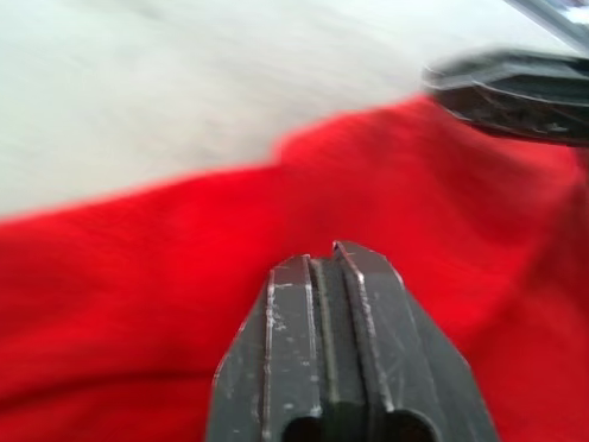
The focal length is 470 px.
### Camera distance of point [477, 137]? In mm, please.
192 millimeters

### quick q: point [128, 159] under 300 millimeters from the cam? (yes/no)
yes

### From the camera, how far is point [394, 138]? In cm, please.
16.6 centimeters

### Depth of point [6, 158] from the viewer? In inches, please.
4.0 inches

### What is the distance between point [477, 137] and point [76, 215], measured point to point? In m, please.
0.157 meters

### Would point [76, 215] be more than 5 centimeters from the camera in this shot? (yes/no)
yes

